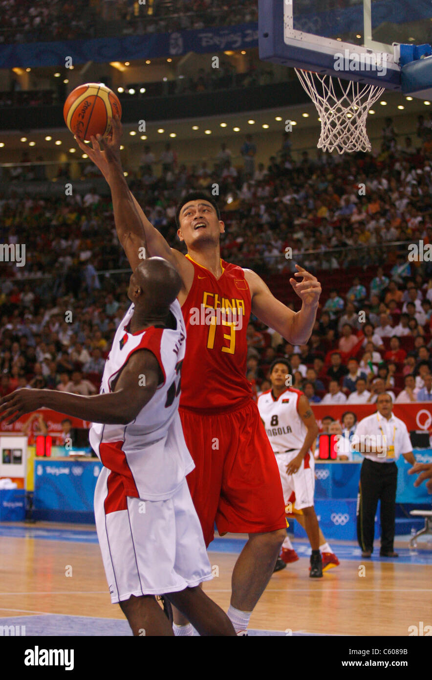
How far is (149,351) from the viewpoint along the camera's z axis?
3.16 m

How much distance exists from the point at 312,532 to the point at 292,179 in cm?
1447

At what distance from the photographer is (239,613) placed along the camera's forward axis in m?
4.07

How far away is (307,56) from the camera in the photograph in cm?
596

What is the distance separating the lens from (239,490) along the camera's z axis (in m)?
4.09

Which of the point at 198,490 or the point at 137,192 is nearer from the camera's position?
the point at 198,490

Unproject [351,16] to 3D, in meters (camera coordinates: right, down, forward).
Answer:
(1.08, -2.59, 6.51)

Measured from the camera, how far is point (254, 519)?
407 cm

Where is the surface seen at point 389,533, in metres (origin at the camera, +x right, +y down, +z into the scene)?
(2.09, 2.34, 9.80)

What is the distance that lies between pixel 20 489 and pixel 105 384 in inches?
442

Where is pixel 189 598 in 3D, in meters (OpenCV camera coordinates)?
(-0.10, 1.04, 3.25)

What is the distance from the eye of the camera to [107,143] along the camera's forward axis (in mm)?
3869

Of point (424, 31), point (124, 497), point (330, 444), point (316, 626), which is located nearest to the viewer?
point (124, 497)

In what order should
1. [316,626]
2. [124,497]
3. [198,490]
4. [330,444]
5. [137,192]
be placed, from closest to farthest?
[124,497], [198,490], [316,626], [330,444], [137,192]

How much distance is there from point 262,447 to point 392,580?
4.23 metres

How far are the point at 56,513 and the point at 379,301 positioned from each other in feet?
22.9

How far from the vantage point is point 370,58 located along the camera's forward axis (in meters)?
6.43

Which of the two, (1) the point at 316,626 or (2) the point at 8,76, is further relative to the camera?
(2) the point at 8,76

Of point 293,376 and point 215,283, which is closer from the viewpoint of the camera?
point 215,283

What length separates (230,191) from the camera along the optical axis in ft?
72.0

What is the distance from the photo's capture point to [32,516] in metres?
13.8

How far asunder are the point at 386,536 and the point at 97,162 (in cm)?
718

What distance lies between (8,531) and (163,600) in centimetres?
925
